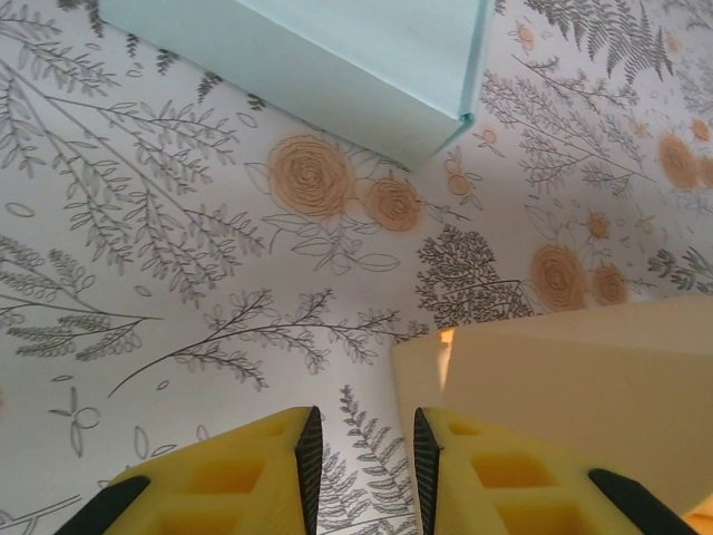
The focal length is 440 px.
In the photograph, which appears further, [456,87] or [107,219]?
[456,87]

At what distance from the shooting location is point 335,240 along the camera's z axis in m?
0.191

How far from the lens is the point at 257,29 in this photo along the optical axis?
16.0cm

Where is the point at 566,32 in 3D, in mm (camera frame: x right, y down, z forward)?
(146, -166, 304)

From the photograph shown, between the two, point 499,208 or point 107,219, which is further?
point 499,208

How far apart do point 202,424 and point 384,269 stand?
0.097m

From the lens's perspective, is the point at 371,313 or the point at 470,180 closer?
the point at 371,313

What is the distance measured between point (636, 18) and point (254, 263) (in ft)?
1.243

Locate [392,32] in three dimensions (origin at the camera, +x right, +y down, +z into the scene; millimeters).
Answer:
(13, -96, 177)

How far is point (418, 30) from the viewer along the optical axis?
182 millimetres

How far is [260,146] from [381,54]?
2.48 inches

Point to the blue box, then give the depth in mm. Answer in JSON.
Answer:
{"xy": [335, 57], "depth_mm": 164}

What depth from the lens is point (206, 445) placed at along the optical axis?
2.85 inches

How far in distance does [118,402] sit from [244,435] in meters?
0.091

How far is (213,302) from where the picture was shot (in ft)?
0.536

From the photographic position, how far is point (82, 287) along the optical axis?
147mm

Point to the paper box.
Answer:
(557, 390)

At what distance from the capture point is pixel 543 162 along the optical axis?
0.259 meters

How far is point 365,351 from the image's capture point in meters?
0.184
